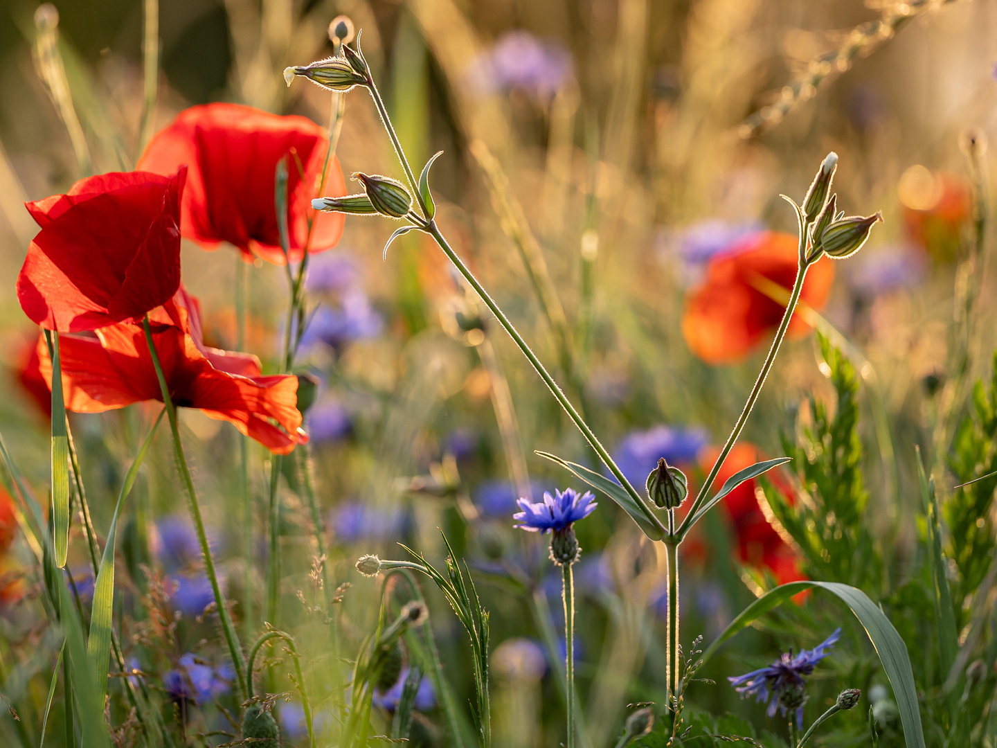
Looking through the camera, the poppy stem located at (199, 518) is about 13.2 inches away.
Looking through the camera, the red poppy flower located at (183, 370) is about 13.6 inches away.
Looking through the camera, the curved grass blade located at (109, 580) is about 12.8 inches away.
